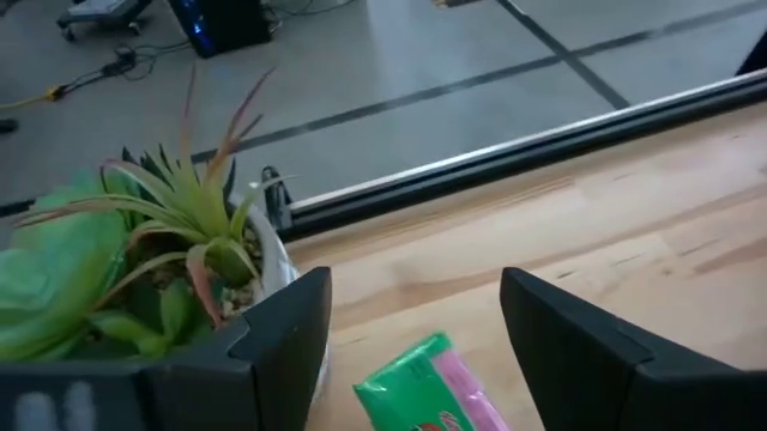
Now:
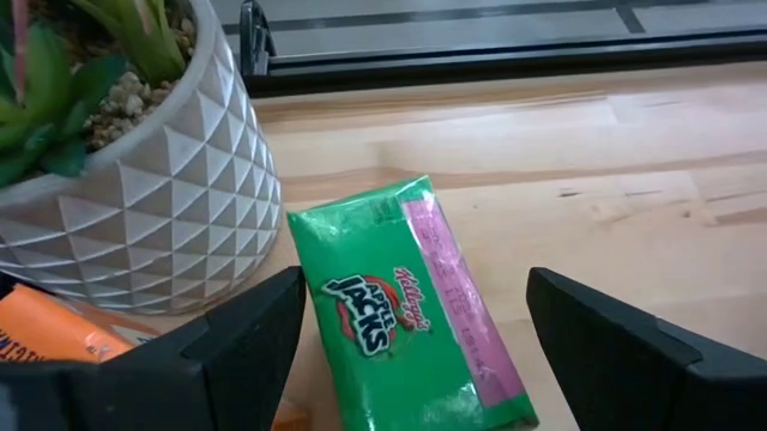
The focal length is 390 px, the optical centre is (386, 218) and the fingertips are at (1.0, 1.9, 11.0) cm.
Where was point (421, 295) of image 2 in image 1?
[460, 429]
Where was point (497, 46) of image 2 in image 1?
[475, 156]
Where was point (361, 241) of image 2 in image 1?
[409, 396]
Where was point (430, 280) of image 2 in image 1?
[464, 415]
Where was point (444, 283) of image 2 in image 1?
[474, 415]
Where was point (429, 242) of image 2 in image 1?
[457, 386]
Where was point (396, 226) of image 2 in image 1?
[431, 380]
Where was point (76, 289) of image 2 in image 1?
out of view
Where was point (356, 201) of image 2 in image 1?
[398, 364]
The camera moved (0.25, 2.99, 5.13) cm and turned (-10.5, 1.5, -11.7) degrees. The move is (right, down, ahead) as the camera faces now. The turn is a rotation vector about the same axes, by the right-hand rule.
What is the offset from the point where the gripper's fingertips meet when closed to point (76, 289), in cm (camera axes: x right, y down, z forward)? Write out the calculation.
Same point in image 1: out of view, so can't triangulate
Depth by eye: about 15.4 cm
Right of the camera: about -12.4 cm
Down from the camera: about 2.8 cm
From the fingertips = (right, down, depth) - fingertips = (-12.4, 2.8, 15.4) - (1.0, 1.9, 11.0) = (-13.4, 0.9, 4.4) cm
Between the fingers? no
